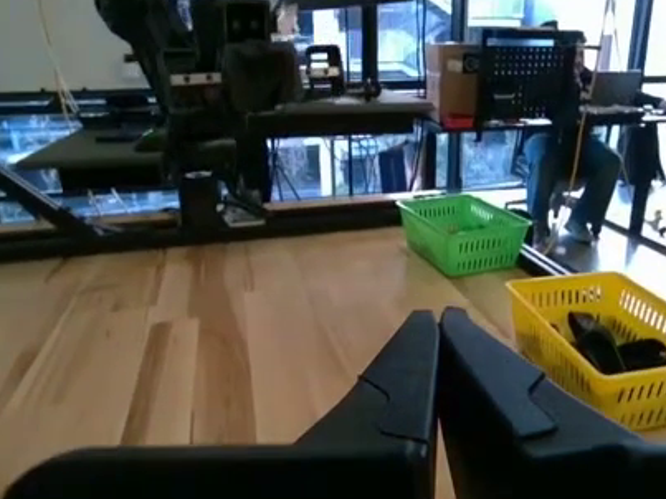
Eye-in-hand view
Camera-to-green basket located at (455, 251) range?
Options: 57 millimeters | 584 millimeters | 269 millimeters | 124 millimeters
584 millimeters
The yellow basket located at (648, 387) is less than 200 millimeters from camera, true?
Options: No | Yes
No
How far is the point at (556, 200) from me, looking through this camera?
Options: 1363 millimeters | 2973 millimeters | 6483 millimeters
2973 millimeters
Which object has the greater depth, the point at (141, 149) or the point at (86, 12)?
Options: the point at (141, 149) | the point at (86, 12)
the point at (86, 12)
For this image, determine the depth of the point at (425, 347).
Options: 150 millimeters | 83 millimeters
83 millimeters
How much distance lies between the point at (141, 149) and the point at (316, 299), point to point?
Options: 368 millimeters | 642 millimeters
642 millimeters
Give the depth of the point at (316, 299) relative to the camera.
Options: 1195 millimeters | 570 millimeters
570 millimeters
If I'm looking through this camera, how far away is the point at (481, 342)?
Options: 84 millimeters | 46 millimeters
84 millimeters
